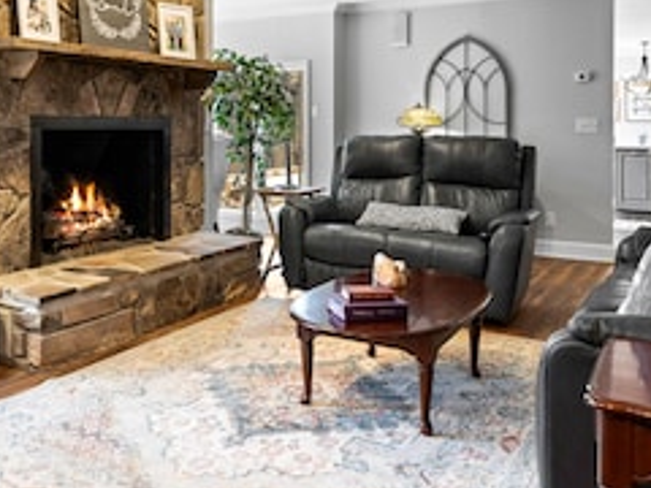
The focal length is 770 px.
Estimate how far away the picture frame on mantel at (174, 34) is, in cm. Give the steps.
Endpoints: (174, 3), (178, 59)
True size ≈ 37.3 cm
Size in the image = sqrt((178 - 174)^2 + (59 - 3)^2) = 56 px
Depth = focal length * true size / size in the image = 770 * 37.3 / 56 = 512.9 cm
